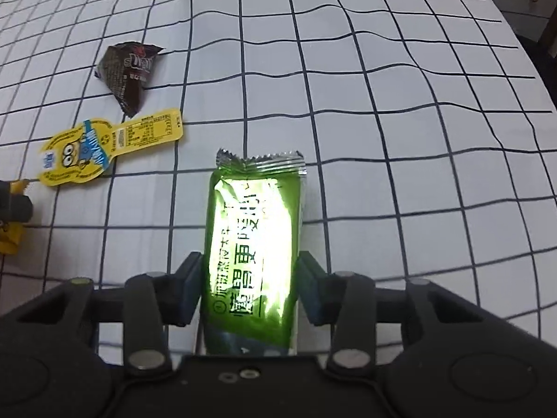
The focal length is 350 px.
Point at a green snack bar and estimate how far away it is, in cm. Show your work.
Position in the image: (254, 217)
Opposite edges: (205, 249), (297, 256)
Size in the image = √((297 − 205)² + (256 − 249)²) = 92 px
Actual size ≈ 3.6 cm
Distance = focal length × actual size ÷ size in the image = 350 × 3.6 ÷ 92 = 13.7 cm
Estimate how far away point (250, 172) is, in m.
0.145
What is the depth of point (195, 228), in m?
0.209
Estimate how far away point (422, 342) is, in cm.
5.7
